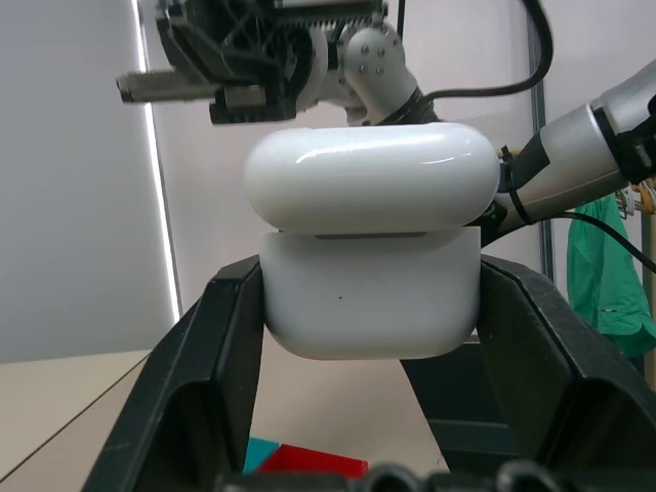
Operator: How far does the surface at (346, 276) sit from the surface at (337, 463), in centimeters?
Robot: 24.4 cm
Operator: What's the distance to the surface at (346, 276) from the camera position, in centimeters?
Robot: 8.9 cm
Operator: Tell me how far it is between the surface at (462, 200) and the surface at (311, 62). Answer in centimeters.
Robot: 19.2 cm
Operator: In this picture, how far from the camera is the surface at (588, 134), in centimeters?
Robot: 27.7 cm
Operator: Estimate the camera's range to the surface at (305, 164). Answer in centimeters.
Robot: 7.5 cm
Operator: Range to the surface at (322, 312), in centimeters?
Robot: 9.0 cm
